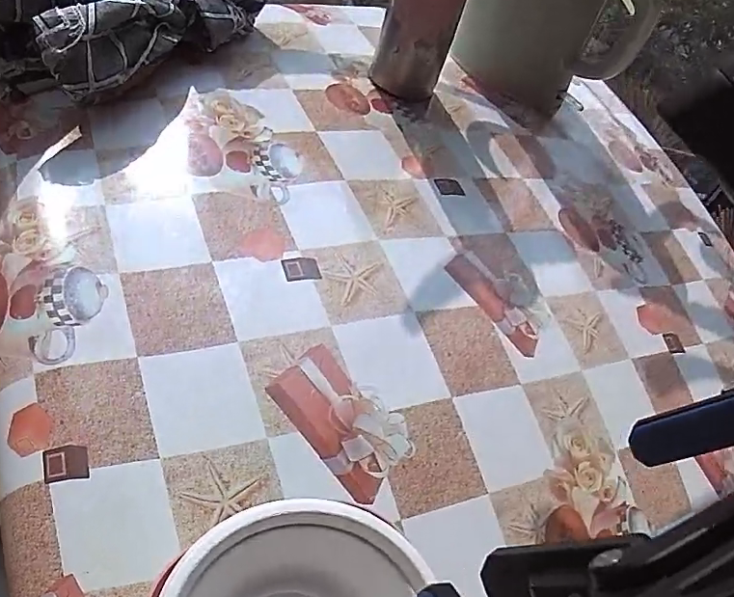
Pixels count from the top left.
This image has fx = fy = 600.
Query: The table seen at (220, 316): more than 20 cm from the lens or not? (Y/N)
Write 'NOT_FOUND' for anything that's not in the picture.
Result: Y.
